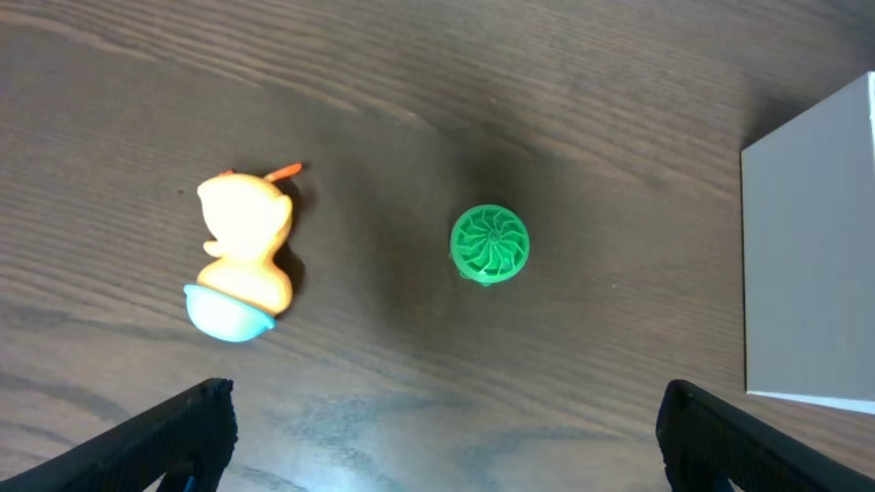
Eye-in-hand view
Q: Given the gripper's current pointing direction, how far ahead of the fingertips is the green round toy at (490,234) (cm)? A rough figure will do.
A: 19 centimetres
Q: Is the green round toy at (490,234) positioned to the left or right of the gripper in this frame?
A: right
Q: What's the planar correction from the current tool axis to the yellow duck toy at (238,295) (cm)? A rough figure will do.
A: 11 centimetres left, then 6 centimetres down
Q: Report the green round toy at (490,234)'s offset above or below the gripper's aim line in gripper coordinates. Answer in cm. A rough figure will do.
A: 5 centimetres down
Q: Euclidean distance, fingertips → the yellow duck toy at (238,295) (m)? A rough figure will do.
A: 0.19 metres
